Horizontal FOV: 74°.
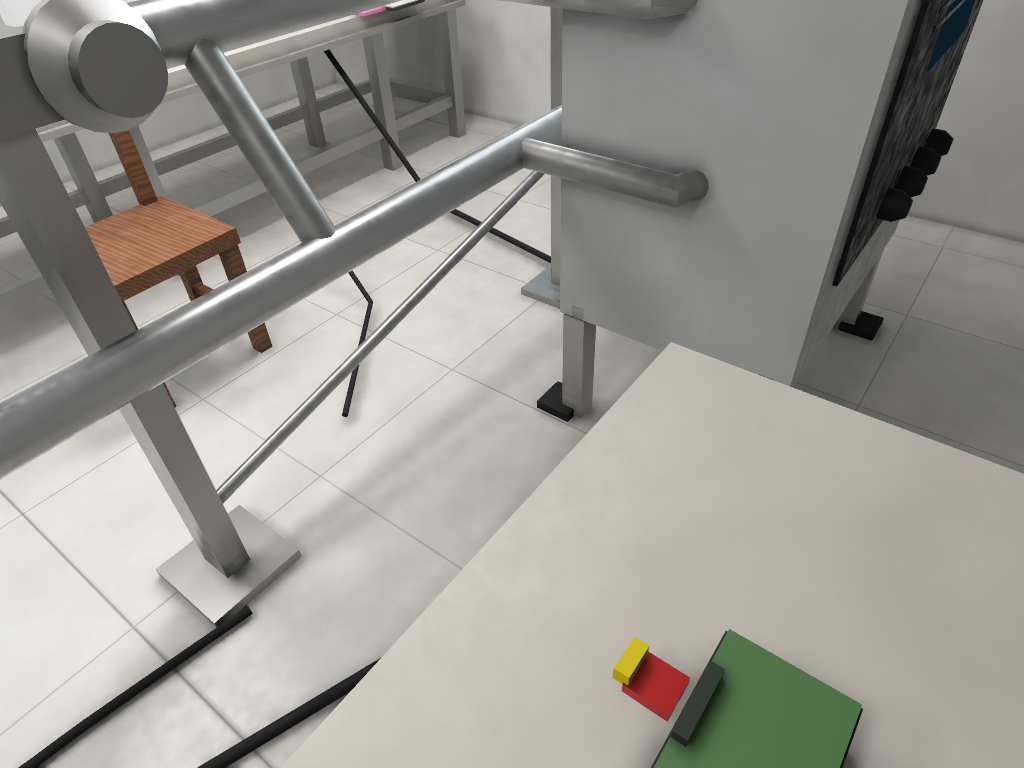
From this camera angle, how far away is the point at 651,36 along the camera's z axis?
1.35m

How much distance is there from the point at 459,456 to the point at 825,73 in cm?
135.5

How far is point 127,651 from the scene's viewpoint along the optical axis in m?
1.61

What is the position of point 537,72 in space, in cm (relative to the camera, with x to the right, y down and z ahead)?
(14.6, -177.8, 384.6)

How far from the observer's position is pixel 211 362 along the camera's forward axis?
8.043ft

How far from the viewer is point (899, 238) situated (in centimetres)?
292.6

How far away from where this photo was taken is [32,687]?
1552 millimetres

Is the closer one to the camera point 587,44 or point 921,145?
point 587,44

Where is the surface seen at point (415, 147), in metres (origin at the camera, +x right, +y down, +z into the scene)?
(-0.562, -1.377, 3.922)

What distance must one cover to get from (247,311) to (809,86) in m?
1.08

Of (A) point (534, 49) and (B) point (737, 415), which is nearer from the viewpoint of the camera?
(B) point (737, 415)

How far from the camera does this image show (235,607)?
1664mm

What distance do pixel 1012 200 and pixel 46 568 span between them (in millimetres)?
3693

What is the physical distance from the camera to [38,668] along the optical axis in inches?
62.47

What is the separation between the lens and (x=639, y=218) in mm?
1608

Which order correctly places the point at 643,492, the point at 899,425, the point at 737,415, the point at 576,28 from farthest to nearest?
the point at 899,425
the point at 576,28
the point at 737,415
the point at 643,492

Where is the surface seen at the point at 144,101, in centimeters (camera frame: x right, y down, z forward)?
(-56.4, -43.4, 103.4)

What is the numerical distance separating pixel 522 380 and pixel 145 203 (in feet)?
4.73

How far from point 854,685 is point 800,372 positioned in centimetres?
107.2

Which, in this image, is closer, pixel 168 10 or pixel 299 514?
pixel 168 10

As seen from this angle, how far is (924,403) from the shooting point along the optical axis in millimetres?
2145

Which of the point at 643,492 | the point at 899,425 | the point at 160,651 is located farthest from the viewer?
the point at 899,425

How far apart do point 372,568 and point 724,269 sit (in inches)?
45.33
